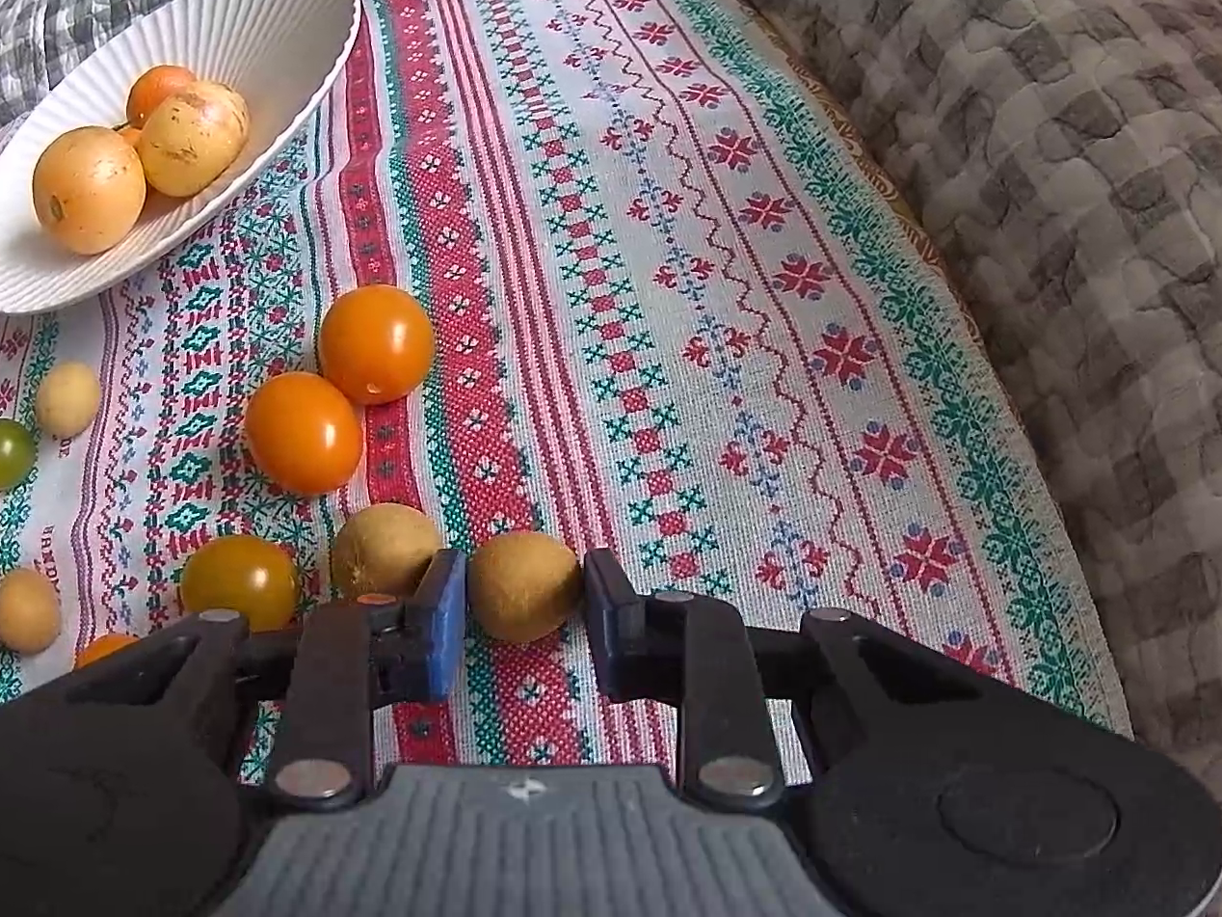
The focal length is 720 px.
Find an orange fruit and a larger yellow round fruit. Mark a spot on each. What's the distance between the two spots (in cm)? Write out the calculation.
Orange fruit: pixel (376, 332), depth ≈ 19.0 cm
Larger yellow round fruit: pixel (87, 183), depth ≈ 22.3 cm
Gap across the image ≈ 13.8 cm
Depth gap = 22.3 - 19.0 = 3.3 cm
Straight-line distance = sqrt(gap across the image^2 + depth gap^2) = sqrt(13.8^2 + 3.3^2) = 14.2 cm
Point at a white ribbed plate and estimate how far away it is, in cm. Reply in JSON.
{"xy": [264, 31], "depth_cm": 29.2}
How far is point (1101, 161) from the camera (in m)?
0.139
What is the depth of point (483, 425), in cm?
19.0
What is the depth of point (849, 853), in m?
0.044
